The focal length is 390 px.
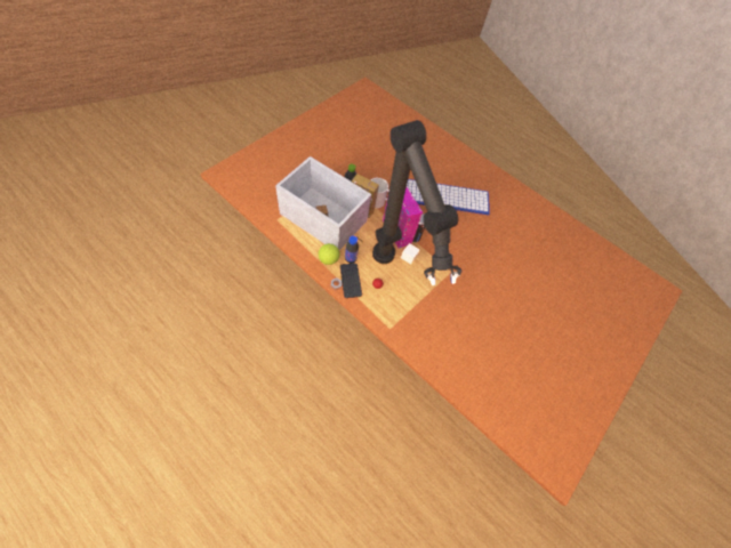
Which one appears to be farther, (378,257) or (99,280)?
(99,280)

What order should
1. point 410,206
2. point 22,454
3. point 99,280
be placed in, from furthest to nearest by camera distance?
point 99,280 → point 22,454 → point 410,206

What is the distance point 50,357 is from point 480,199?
2294 mm

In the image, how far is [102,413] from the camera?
75.89 inches

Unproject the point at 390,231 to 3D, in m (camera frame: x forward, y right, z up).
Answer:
(1.386, 0.087, 0.151)

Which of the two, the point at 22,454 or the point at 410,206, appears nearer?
the point at 410,206

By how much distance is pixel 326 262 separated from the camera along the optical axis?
4.837 feet

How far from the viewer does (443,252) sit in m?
1.156

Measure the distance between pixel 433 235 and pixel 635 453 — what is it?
1888 millimetres

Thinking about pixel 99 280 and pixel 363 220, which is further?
pixel 99 280

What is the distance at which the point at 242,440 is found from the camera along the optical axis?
193.2cm

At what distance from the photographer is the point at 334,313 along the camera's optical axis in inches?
90.92

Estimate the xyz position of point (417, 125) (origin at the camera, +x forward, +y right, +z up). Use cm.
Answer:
(105.0, 13.9, 39.9)

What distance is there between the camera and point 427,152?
1.881 meters

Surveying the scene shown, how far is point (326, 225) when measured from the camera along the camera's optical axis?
145.4 cm

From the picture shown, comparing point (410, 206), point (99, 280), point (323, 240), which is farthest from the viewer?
point (99, 280)

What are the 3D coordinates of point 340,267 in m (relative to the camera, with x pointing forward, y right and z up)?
(1.511, -0.095, 0.024)

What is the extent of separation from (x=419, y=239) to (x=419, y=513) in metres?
1.300

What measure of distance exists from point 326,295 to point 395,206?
1.190m

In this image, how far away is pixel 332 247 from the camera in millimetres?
1475

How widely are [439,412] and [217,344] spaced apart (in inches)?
49.52

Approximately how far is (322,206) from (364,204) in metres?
0.200

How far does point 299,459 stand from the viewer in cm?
191.5
